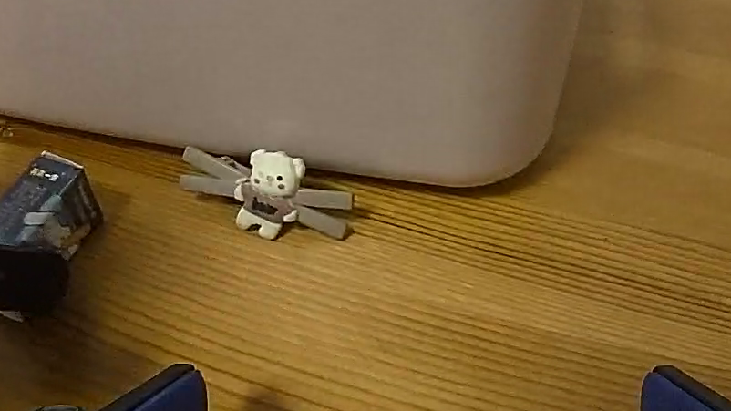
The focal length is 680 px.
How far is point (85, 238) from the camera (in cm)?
21.0
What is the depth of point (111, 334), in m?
0.186
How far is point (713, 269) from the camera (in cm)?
20.9
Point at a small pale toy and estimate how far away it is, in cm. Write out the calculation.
Pixel: (267, 189)
Edge pixels: (261, 236), (270, 151)
Span in the image = √((270 − 261)² + (236 − 151)²) = 85 px
Actual span ≈ 2.7 cm
Depth = focal length × actual span ÷ span in the image = 680 × 2.7 ÷ 85 = 21.6 cm
